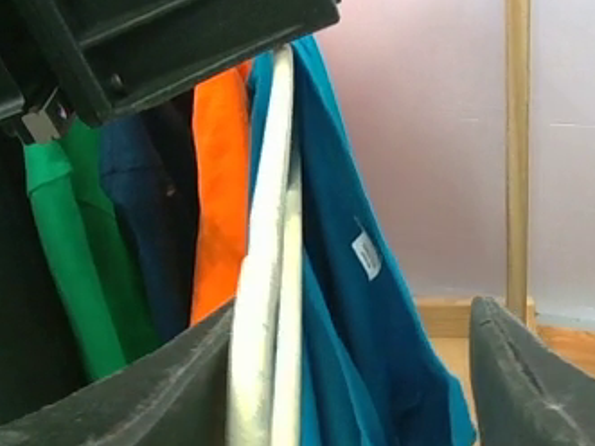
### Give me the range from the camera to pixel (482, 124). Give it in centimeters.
Approximately 72.6 centimeters.

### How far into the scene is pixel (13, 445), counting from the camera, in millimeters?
I'd estimate 75 millimeters.

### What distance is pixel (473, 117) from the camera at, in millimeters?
Around 728 millimeters.

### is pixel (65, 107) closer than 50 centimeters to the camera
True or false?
true

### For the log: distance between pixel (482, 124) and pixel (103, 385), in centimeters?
~67.8 centimeters

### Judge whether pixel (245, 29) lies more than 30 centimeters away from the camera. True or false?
false

